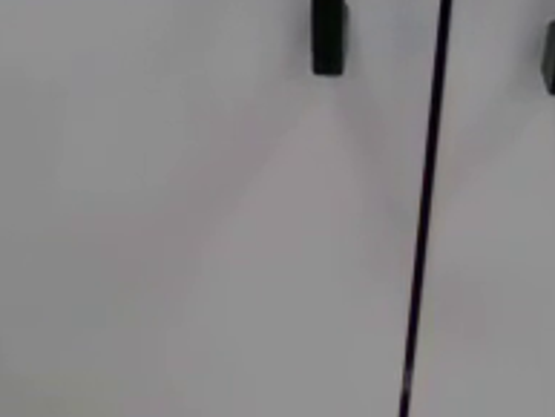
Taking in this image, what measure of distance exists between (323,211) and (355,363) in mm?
81

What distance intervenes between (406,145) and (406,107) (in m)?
0.01

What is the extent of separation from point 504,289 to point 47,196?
0.19 metres

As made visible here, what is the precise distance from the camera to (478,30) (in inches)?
12.43

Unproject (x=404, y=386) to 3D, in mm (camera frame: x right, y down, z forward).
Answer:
(56, 79, 413)

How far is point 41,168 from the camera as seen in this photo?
37.3cm

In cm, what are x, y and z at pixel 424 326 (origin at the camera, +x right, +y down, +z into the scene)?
(6.1, 5.0, 39.1)

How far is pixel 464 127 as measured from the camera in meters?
0.34

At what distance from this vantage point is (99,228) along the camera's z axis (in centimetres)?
38.6

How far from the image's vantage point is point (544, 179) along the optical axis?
344mm

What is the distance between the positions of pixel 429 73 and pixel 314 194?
2.56 inches

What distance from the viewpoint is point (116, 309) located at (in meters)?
0.41

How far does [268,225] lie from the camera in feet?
1.22

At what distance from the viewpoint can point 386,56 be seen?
32.5 centimetres

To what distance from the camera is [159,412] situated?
446 mm

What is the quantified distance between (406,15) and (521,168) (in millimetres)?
71

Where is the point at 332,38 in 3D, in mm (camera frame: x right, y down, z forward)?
(17, -52, 299)

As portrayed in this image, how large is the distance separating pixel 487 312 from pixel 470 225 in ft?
0.14
